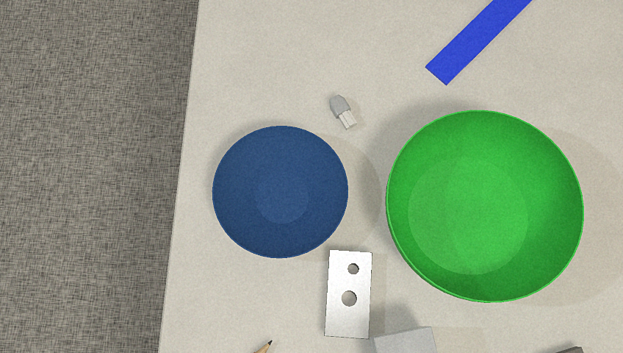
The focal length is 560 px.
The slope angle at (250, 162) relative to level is 38 degrees.
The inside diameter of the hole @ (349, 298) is 14 mm.
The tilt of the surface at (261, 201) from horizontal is 0 degrees.
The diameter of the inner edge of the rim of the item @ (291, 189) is 117 mm.
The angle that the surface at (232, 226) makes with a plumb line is 46 degrees.
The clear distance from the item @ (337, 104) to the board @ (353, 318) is 116 mm.
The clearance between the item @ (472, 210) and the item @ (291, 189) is 33 mm.
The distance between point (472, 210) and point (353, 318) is 146 mm.
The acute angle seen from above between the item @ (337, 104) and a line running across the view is 60 degrees.
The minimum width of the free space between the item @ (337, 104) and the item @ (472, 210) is 61 mm.
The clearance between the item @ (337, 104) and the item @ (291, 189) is 36 mm.
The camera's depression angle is 75 degrees.
